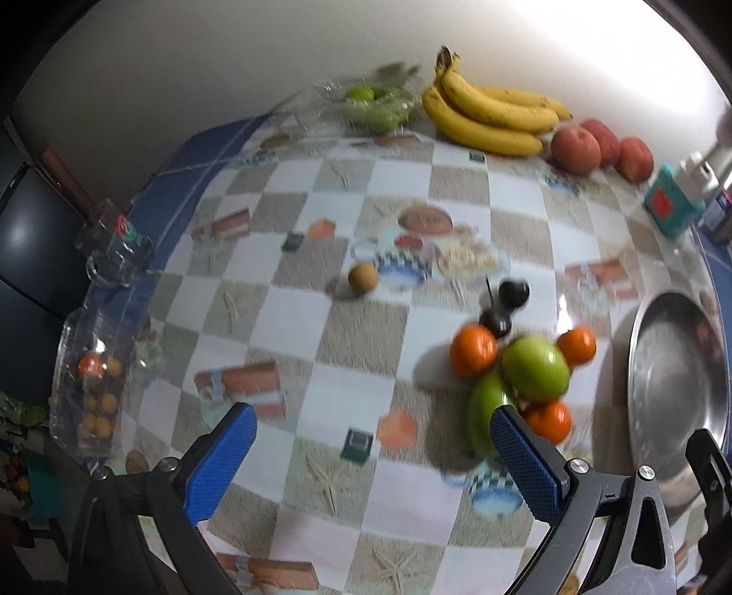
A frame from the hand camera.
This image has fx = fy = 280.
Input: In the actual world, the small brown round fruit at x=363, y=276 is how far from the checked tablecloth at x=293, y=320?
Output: 73 mm.
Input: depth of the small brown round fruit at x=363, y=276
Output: 225 mm.
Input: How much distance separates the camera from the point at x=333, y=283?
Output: 250 mm.
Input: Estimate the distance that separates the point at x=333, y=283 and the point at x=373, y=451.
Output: 147 mm.
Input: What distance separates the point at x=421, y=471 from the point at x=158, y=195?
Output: 595 mm.
